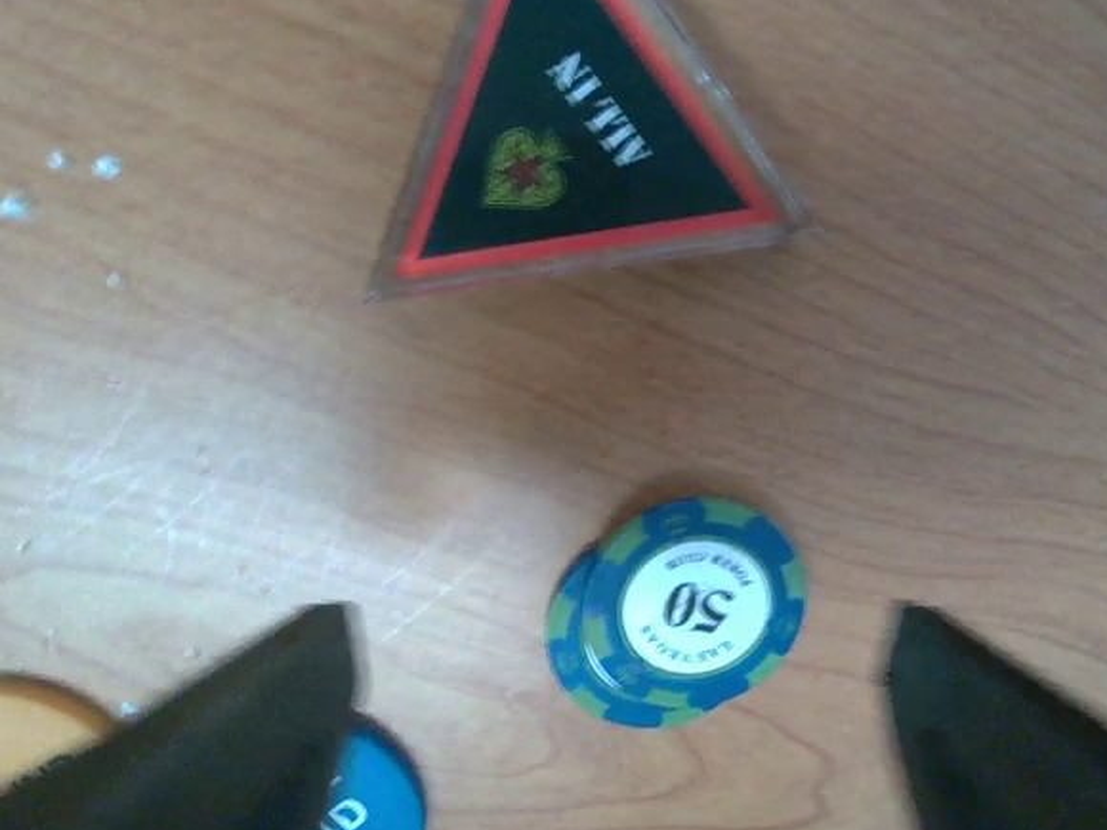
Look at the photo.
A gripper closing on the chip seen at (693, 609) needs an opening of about 0.04 meters.
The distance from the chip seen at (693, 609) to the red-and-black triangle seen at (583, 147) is 0.08 meters.
